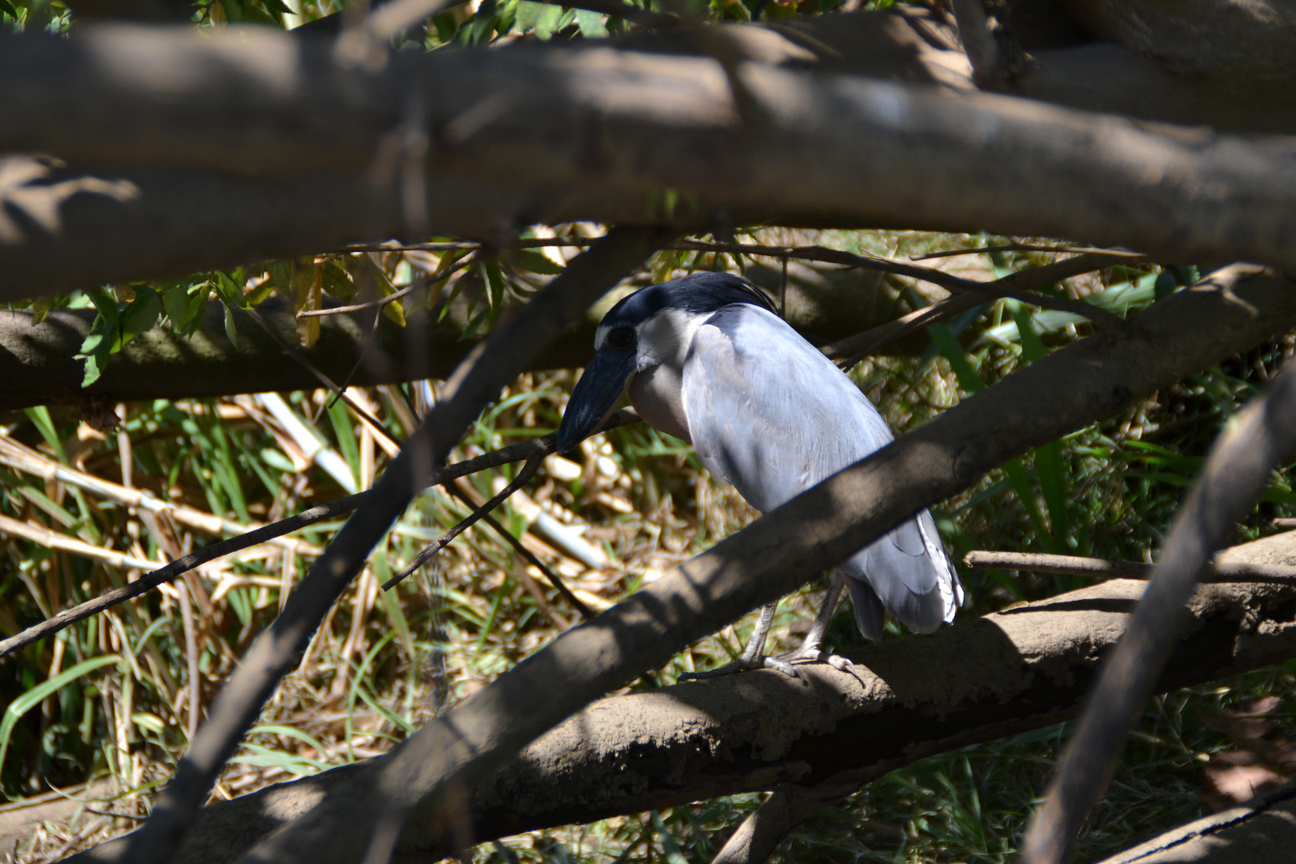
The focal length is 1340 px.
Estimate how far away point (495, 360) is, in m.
0.671
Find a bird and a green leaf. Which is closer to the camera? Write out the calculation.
Bird: at (762, 435), depth ≈ 119.1 cm
Green leaf: at (393, 604), depth ≈ 157.0 cm
Depths: 119.1 < 157.0
Answer: bird
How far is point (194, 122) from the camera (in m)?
0.543
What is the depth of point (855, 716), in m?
0.995
